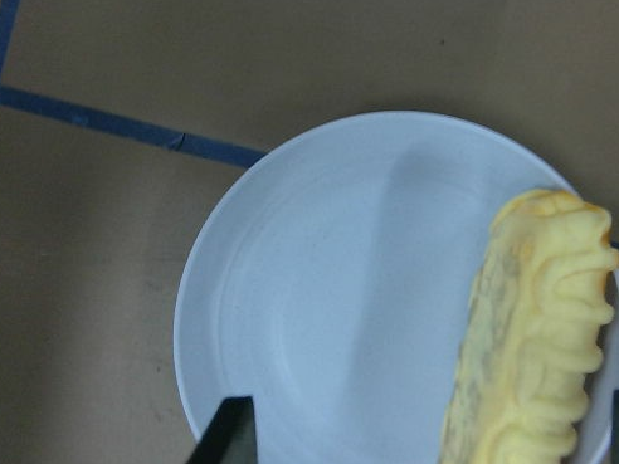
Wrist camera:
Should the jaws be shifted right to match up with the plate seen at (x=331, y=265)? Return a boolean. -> False
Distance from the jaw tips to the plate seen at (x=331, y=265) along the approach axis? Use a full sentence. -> Along where the gripper points, the separation between its tips and the plate seen at (x=331, y=265) is 12.1 centimetres.
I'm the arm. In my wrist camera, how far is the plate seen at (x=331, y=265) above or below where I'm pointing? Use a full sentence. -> Looking through the wrist camera, the vertical separation between the gripper's forward line and the plate seen at (x=331, y=265) is 1.0 centimetres up.
